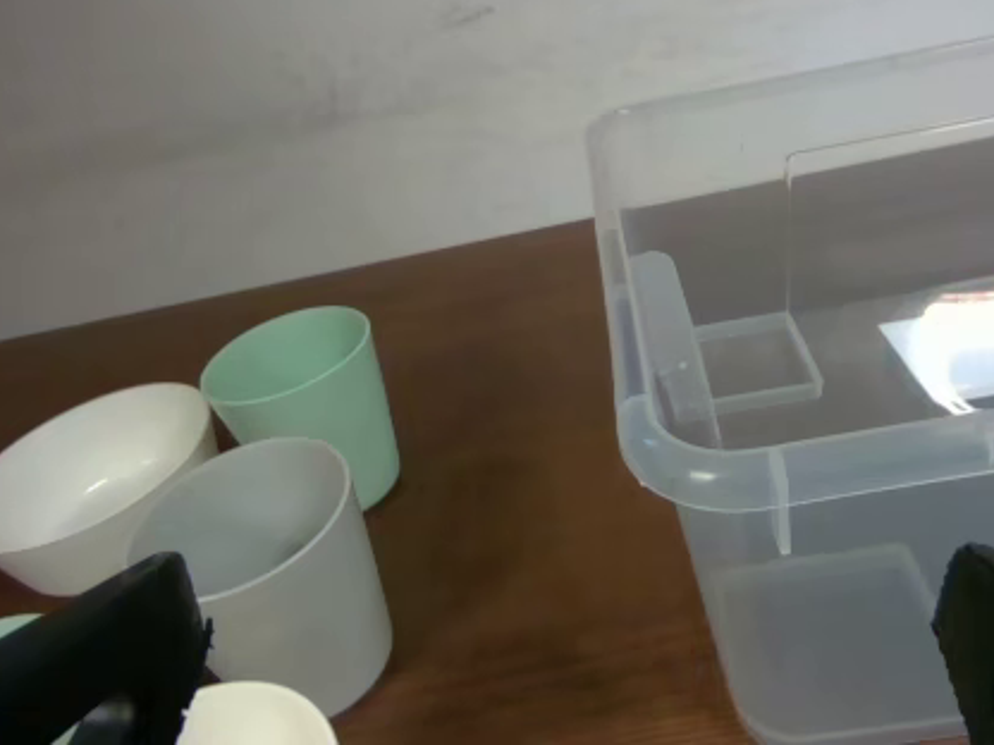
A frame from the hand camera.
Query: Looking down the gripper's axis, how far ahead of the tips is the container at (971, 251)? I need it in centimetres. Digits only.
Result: 32.2
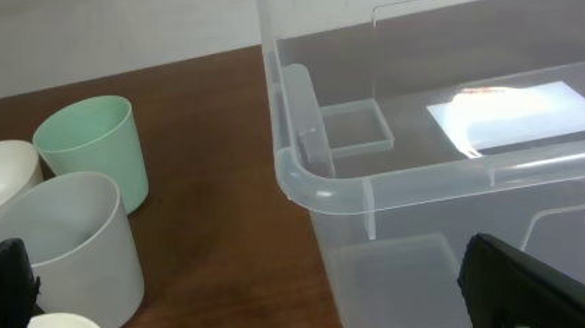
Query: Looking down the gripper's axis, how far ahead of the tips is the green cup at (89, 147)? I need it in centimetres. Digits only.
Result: 19.9
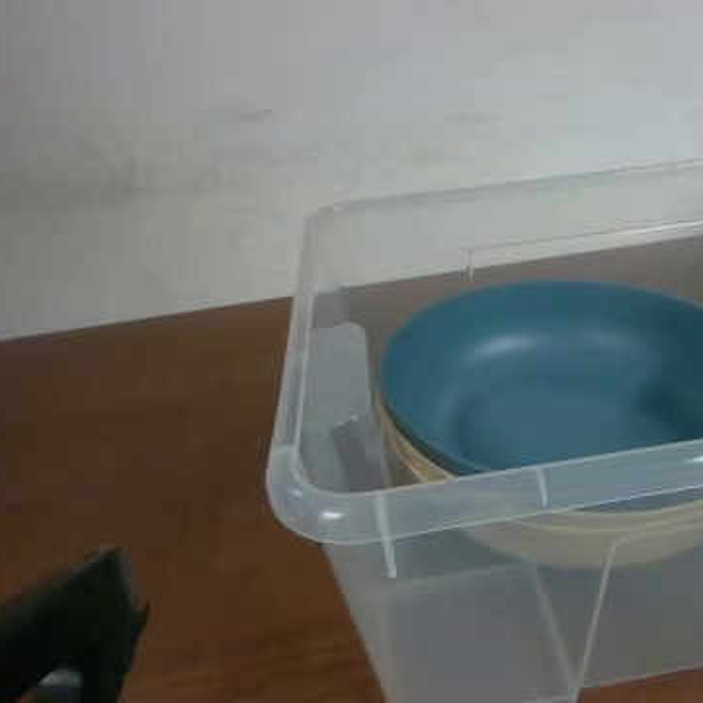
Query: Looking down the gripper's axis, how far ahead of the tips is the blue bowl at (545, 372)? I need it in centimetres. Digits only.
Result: 28.0
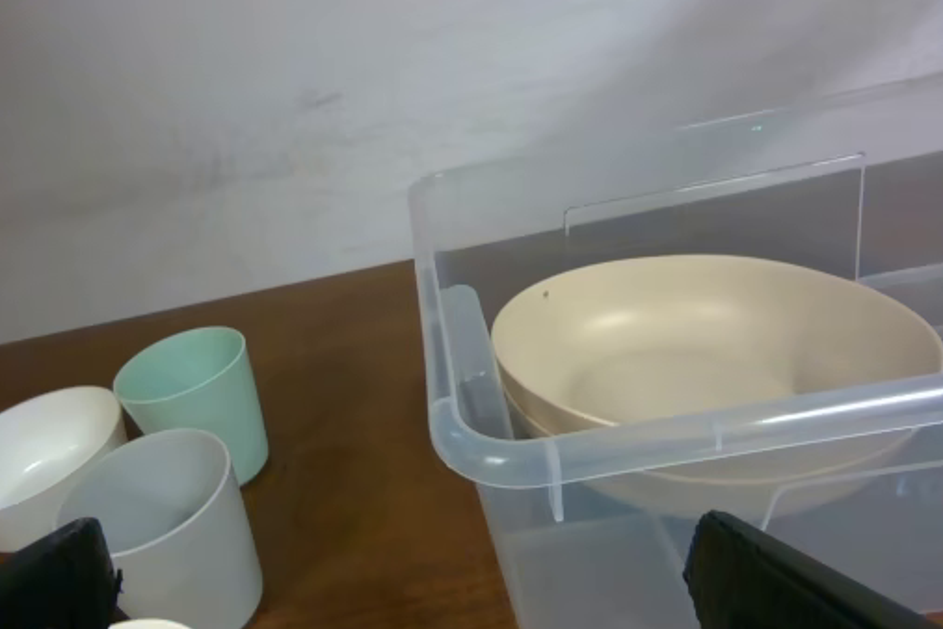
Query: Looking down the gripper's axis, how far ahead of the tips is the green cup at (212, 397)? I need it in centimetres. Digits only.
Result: 20.9
